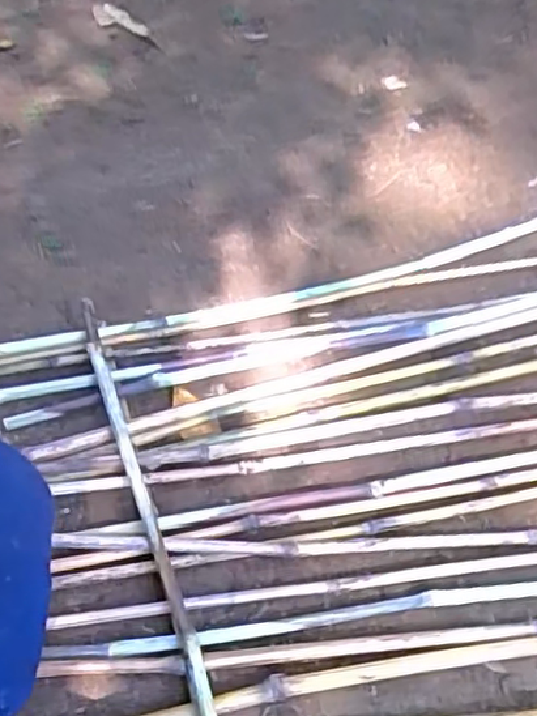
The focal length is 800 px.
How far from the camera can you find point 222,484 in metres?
0.909

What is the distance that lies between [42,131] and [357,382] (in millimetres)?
625

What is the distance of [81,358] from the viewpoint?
3.161ft

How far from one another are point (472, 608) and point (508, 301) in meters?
0.414

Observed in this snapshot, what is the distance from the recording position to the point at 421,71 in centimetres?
135.2

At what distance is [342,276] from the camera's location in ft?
3.658

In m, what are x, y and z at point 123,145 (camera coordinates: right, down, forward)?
(-0.221, -0.301, 1.239)

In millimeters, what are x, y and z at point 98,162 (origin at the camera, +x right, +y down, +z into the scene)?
(-253, -273, 1212)

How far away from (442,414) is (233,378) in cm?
24.6

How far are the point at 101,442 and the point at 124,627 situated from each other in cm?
21.6

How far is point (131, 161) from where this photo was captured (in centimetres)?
122.3

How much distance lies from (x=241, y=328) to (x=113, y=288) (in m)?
0.185

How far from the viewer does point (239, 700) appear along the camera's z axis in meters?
0.748

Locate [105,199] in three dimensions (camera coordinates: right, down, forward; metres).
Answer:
(-0.239, -0.217, 1.180)

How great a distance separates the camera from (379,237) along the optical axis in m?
1.162

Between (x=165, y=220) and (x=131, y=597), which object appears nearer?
(x=131, y=597)

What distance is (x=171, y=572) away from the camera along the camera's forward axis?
817 mm

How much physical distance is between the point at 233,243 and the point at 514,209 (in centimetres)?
39.2

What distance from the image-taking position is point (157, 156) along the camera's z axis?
122.6cm
